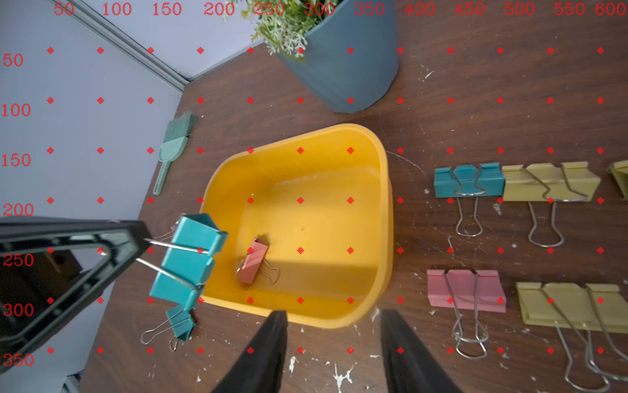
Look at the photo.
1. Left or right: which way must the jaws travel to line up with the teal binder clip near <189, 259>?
left
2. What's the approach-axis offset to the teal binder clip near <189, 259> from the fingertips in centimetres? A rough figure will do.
roughly 4 cm
